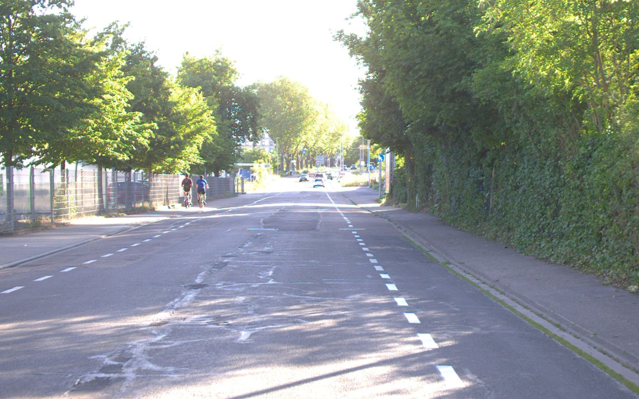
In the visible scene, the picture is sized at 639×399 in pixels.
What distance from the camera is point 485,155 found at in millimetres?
36545

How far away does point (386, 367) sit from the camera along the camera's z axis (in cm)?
1007

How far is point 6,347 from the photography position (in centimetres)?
1132

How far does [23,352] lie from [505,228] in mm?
20284

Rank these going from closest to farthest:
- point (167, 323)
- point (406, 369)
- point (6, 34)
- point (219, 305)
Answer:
point (406, 369) < point (167, 323) < point (219, 305) < point (6, 34)

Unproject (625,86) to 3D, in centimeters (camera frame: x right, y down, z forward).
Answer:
(542, -199, 2266)

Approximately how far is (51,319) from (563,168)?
12.3m

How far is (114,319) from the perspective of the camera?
1344 cm

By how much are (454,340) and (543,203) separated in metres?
14.2

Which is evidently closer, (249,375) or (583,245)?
(249,375)

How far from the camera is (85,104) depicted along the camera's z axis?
36613mm

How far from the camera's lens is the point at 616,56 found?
2280 cm

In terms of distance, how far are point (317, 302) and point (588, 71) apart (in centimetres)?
702

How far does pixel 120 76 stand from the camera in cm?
4335

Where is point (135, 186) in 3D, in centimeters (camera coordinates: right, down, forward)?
(-756, -55, 5293)

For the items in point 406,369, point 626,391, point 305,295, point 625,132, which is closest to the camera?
point 626,391

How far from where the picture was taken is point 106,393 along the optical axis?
908 cm

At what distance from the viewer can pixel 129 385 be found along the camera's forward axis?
9348 millimetres

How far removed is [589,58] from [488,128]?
10.7 meters

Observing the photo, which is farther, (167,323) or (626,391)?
(167,323)

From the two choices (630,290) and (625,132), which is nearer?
(630,290)

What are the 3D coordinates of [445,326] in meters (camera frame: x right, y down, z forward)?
(1.27, 1.28, 12.99)

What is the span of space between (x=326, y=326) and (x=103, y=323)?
2280mm
